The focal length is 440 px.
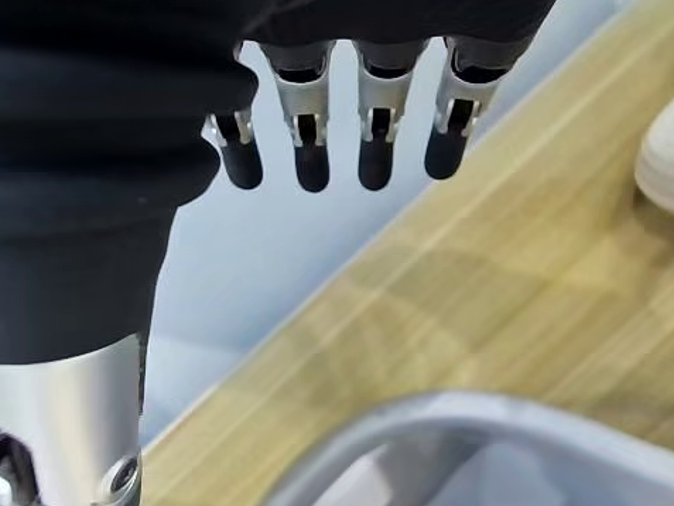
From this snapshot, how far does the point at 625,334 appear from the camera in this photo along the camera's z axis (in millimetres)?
175

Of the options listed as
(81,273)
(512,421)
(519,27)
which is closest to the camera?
(81,273)

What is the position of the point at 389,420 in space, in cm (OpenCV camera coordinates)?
(1.8, 5.8, 15.3)

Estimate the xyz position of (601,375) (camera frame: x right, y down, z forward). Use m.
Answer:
(0.104, 0.048, 0.172)

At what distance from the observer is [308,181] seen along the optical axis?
159mm

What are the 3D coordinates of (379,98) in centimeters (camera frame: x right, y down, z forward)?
(1.3, -4.6, 13.4)

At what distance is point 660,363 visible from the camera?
0.560 ft

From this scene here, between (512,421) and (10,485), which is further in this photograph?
(512,421)

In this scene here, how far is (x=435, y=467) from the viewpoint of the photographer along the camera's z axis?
16.3 centimetres

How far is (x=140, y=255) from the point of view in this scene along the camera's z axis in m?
0.062

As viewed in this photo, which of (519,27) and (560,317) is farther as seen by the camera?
(560,317)

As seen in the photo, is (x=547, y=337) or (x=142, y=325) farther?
(x=547, y=337)

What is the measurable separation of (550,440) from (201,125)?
144 millimetres

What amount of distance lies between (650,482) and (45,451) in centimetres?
16.5

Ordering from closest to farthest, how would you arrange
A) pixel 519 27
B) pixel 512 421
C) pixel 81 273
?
pixel 81 273 → pixel 519 27 → pixel 512 421

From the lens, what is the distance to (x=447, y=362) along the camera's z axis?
0.179 metres

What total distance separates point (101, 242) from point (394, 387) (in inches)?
5.66

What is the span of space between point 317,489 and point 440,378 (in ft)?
0.204

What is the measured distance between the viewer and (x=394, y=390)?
177 millimetres

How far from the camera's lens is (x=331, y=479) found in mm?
156

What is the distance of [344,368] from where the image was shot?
18.2 cm

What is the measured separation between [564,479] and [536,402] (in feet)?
0.089

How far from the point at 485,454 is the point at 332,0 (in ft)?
0.510
